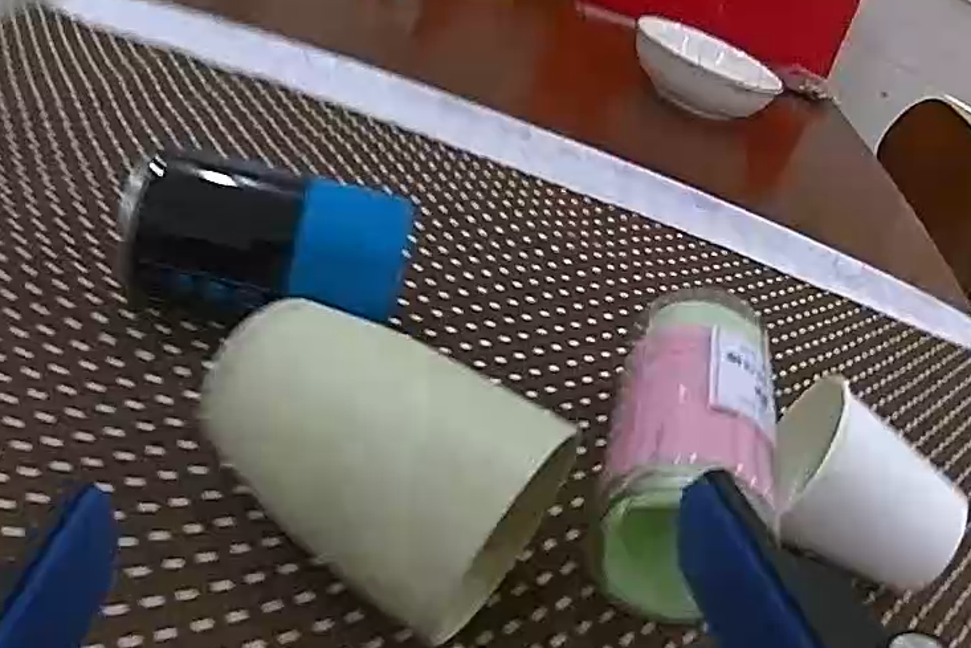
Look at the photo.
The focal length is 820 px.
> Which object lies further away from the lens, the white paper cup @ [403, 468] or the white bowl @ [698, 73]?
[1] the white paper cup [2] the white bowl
2
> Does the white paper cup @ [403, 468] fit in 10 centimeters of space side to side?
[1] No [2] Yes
2
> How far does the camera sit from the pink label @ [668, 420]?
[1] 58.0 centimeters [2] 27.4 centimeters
2
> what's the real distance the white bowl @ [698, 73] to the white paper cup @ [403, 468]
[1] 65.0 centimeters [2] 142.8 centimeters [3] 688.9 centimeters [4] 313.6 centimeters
1
